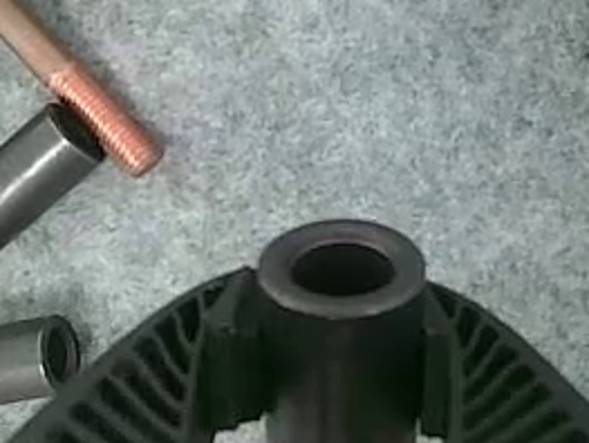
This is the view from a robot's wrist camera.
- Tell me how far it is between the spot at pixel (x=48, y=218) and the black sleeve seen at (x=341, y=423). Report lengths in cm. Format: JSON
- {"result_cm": 14.3}
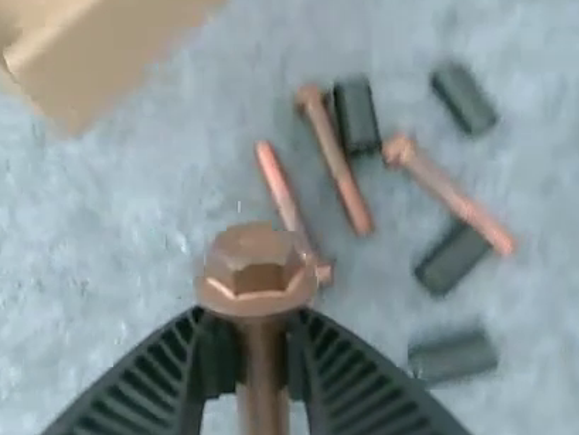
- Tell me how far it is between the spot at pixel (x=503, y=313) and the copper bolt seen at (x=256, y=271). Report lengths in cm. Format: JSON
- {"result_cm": 20.4}
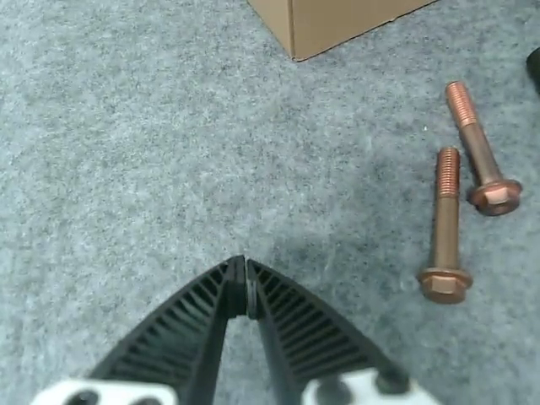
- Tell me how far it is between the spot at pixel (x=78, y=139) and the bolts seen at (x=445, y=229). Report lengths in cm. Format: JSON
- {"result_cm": 19.8}
